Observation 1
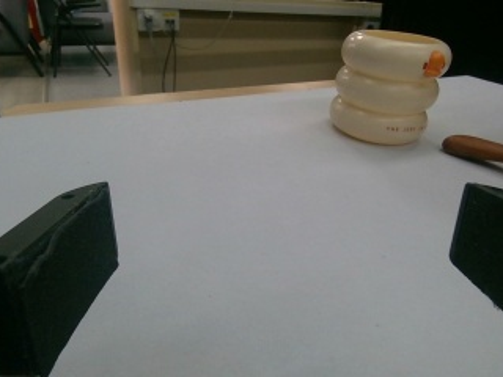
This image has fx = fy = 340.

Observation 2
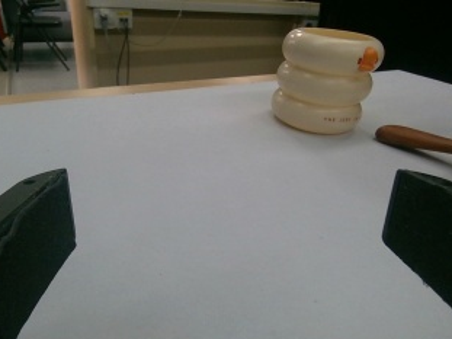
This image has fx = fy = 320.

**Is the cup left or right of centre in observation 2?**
right

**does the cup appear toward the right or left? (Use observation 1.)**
right

